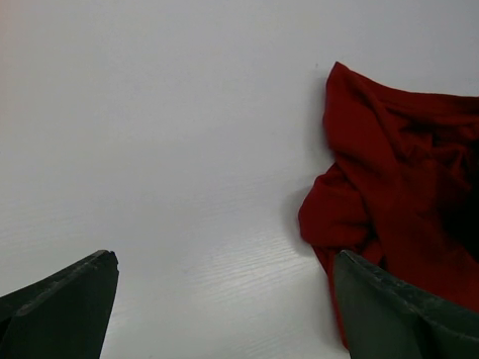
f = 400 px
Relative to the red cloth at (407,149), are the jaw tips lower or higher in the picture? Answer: lower
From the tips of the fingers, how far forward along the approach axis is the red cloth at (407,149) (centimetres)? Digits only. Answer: 24
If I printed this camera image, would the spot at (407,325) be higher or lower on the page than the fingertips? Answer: lower
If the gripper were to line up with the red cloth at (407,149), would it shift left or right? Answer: right
